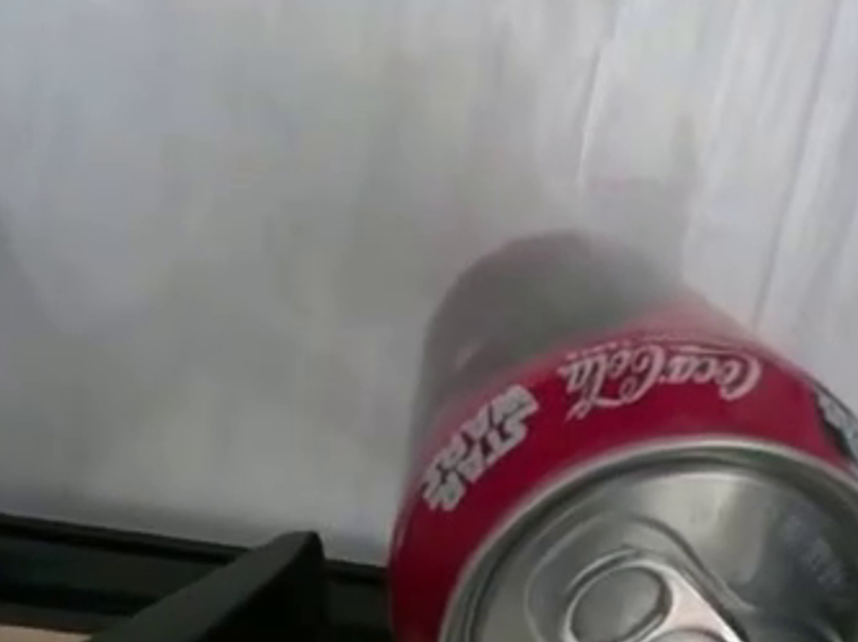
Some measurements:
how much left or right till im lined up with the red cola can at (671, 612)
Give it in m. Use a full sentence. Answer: The left-right offset of the red cola can at (671, 612) with respect to the end effector is 0.004 m right.
